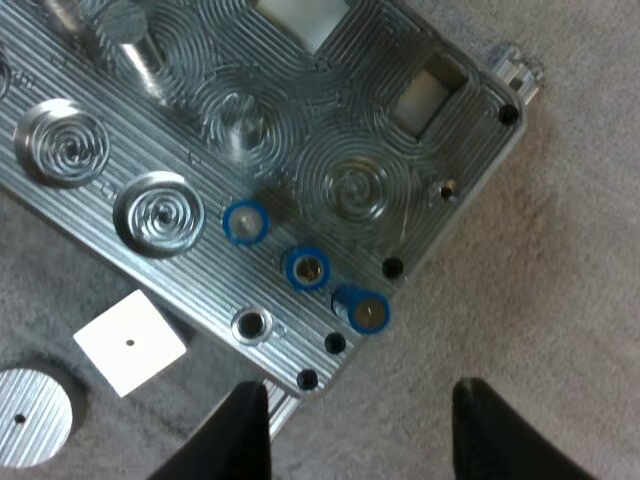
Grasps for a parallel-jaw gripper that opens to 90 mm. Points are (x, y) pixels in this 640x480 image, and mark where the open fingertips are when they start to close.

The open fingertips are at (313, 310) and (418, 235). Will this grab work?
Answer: No

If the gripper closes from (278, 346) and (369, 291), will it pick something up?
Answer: No

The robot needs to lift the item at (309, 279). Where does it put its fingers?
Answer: [[246, 303], [354, 228]]

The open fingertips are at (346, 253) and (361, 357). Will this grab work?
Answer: No

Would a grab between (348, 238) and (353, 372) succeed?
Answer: No

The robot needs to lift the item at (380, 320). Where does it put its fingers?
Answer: [[332, 343], [378, 267]]

